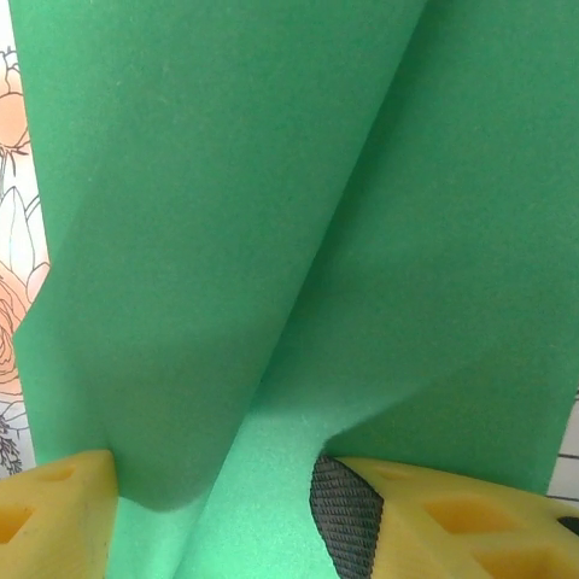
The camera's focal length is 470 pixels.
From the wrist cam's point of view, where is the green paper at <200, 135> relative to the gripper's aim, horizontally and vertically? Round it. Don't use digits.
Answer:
Zero centimetres to the left and six centimetres up
